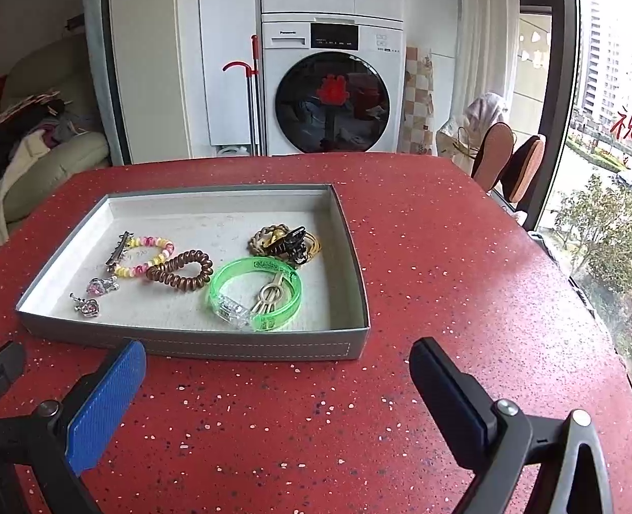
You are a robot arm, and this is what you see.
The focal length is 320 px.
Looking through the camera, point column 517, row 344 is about 8.9in away.
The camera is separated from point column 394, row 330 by 9.5in.
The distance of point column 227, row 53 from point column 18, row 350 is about 53.2in.
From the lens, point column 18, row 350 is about 3.8in away.
